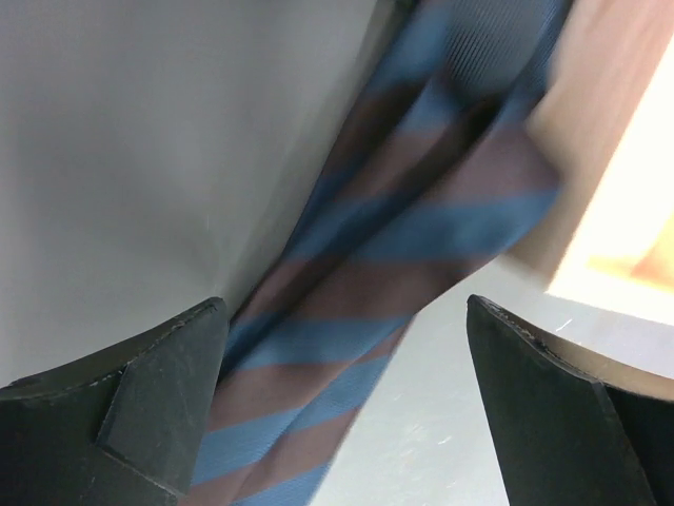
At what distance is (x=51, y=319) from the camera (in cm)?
14.5

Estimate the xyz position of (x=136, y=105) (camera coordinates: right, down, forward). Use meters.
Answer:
(-0.066, -0.047, 0.130)

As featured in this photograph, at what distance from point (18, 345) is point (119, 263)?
4.6 cm

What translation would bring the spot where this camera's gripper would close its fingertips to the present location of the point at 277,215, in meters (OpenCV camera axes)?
(-0.026, -0.034, 0.008)

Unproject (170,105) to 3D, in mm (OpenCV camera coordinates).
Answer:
(-56, -48, 133)

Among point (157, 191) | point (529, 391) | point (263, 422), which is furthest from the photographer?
point (263, 422)

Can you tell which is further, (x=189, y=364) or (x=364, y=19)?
(x=364, y=19)

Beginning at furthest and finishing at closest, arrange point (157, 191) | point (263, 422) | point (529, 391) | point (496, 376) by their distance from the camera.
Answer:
point (263, 422) > point (157, 191) > point (496, 376) > point (529, 391)

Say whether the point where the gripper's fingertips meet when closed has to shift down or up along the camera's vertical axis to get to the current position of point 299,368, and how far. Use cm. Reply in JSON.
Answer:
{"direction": "down", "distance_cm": 2.5}

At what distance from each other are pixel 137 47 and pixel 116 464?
0.115 m

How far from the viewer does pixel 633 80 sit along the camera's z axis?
5.27 inches

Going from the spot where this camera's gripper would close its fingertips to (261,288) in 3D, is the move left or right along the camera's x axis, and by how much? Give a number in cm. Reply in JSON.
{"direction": "left", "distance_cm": 3.2}

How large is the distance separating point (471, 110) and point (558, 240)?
57 millimetres

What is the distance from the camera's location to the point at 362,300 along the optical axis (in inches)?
5.74

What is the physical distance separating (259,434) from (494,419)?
9.2 cm

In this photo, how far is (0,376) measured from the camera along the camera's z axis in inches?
5.76

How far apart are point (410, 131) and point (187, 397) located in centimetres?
10.7

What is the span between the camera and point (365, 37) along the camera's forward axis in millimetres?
144

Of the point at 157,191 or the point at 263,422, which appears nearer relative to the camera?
the point at 157,191

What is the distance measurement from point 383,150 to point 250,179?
0.162 ft

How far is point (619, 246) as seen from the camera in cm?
21.4

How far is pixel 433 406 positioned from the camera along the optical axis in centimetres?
22.2

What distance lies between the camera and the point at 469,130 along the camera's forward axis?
0.467ft

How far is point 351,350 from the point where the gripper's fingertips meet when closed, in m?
0.018

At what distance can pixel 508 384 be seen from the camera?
110mm

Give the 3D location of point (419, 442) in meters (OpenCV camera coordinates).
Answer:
(0.043, 0.106, 0.229)

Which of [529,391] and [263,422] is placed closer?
[529,391]
